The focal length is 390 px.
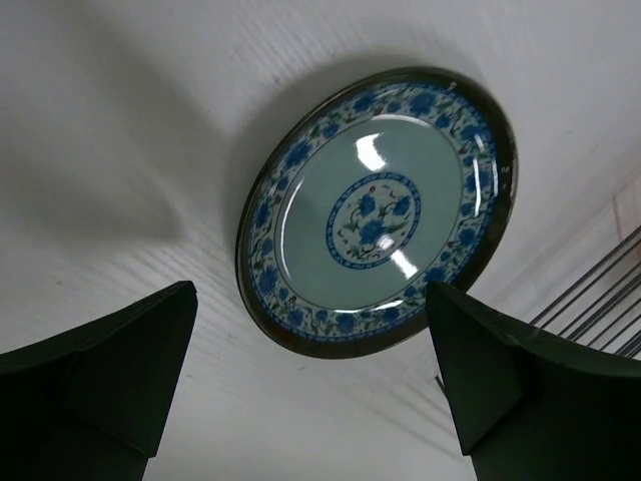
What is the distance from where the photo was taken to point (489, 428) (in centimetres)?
9.1

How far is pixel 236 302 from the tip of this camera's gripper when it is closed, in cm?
5.3

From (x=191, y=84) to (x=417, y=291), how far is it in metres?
0.161

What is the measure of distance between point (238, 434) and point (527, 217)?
225 mm

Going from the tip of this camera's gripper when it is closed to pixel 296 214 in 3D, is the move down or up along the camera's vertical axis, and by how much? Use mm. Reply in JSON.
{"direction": "up", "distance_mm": 30}

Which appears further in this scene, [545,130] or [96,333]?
[545,130]

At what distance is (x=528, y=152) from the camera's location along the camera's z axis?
0.719 feet

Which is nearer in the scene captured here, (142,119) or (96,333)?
(96,333)

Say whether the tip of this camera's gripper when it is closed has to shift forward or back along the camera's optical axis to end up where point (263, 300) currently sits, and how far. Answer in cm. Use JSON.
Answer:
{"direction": "forward", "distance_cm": 2.9}

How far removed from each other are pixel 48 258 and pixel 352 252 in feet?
0.420

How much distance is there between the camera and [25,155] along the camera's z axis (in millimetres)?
124

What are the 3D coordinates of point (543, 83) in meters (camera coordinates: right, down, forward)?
(0.113, -0.083, 0.199)

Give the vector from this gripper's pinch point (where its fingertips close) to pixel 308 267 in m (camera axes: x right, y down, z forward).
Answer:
(-0.001, -0.006, 0.041)

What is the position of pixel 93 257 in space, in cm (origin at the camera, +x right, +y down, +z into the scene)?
(-8.8, 0.4, 14.9)

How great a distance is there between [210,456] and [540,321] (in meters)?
0.271

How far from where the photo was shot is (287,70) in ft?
0.473

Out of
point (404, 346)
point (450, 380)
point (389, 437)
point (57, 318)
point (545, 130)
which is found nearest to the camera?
point (450, 380)

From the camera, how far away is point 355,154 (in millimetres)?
170

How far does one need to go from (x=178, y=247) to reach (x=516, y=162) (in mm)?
167

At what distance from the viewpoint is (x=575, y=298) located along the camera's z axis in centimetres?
32.9

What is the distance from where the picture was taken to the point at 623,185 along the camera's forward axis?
0.904 feet

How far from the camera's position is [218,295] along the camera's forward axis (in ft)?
0.594

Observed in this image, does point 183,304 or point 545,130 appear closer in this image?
point 183,304

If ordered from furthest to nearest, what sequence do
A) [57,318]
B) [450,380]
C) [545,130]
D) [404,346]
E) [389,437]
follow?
[389,437] → [404,346] → [545,130] → [57,318] → [450,380]

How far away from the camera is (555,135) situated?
221 millimetres

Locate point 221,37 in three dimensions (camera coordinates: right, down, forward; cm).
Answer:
(-3.4, -7.0, 13.1)

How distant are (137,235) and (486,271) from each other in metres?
0.209
